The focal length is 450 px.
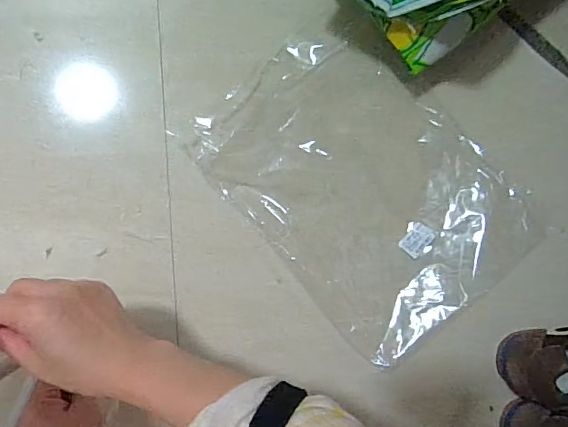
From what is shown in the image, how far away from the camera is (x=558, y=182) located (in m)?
0.546

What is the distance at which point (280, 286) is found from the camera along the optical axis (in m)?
0.493

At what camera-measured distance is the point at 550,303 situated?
0.518m

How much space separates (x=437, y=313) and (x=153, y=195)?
1.102 feet

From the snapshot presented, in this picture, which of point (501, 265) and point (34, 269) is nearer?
point (34, 269)

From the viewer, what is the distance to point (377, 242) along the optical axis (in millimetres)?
509

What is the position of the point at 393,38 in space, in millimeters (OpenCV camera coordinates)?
(110, -175, 467)

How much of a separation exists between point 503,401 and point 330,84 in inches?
16.32

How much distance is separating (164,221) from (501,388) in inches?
17.07

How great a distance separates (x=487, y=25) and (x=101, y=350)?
0.480 meters

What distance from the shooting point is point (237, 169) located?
0.487 meters

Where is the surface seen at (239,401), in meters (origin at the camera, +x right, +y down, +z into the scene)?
(-0.027, 0.114, 0.265)

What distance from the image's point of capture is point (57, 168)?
47.7 cm

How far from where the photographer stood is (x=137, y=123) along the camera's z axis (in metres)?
0.483

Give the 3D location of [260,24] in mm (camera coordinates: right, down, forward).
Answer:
(-26, -203, 497)

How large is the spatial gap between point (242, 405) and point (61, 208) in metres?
0.321

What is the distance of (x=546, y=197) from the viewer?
53.6 cm

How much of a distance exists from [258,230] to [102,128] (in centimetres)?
19.8

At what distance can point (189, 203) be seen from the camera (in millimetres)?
484

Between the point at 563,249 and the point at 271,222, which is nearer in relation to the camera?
the point at 271,222
